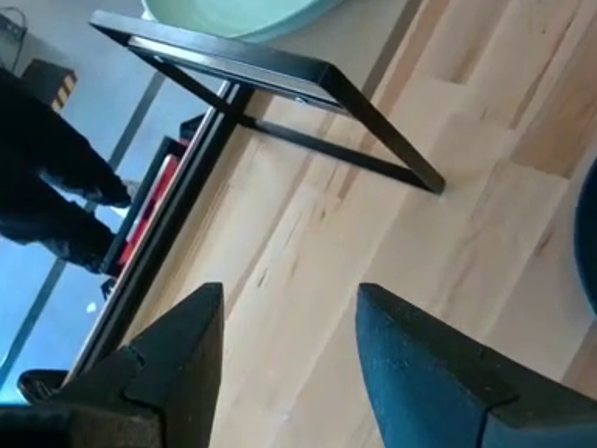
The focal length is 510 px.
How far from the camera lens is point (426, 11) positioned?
1.355ft

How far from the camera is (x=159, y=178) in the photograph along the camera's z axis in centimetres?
113.5

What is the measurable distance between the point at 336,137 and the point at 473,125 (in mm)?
106

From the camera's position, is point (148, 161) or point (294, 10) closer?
point (294, 10)

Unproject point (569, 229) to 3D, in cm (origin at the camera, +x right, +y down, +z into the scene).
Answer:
(16.3, 0.3, 32.0)

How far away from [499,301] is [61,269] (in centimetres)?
195.3

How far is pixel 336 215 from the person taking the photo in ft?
1.311

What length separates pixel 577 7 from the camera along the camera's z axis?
0.357 metres

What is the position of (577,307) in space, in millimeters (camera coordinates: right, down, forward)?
(161, 48, 307)

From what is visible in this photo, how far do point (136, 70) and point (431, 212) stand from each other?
1995 millimetres

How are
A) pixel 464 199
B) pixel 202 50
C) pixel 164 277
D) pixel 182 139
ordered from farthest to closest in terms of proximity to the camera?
pixel 182 139, pixel 164 277, pixel 464 199, pixel 202 50

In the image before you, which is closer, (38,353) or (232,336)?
(232,336)

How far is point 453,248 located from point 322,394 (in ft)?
0.450

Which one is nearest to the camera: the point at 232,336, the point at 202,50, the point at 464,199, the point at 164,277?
the point at 202,50

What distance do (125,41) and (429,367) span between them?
0.343m

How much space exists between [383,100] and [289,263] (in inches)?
5.92

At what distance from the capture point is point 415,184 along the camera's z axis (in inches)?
14.67

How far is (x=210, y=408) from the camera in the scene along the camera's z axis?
3.36 inches

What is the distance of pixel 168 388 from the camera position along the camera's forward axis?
0.061 metres

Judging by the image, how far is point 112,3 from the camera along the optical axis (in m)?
2.332

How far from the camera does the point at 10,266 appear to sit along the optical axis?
84.05 inches

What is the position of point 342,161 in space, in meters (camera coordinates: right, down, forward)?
(0.035, -0.051, 0.410)
